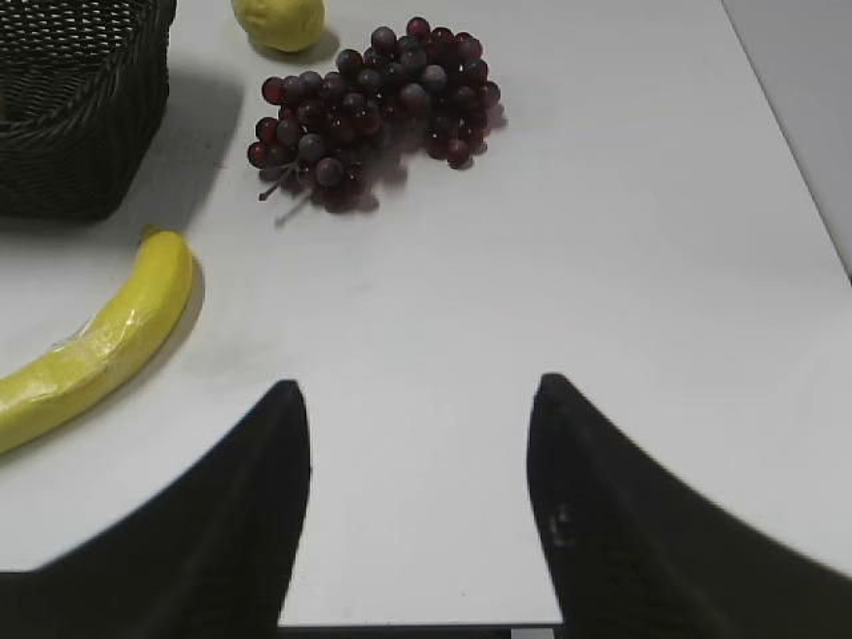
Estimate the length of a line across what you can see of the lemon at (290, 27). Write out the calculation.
Actual span ~ 6.8 cm
Endpoints: (241, 27), (324, 27)
Span in pixels = 324 - 241 = 83 px
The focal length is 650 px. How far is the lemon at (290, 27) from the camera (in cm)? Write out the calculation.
Distance from the camera = focal length * actual span / span in pixels = 650 * 6.8 / 83 = 53.3 cm
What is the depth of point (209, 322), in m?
0.40
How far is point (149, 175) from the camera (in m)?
0.48
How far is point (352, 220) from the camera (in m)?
0.45
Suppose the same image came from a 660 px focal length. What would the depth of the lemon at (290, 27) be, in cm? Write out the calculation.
Distance from the camera = focal length * actual span / span in pixels = 660 * 6.8 / 83 = 54.1 cm
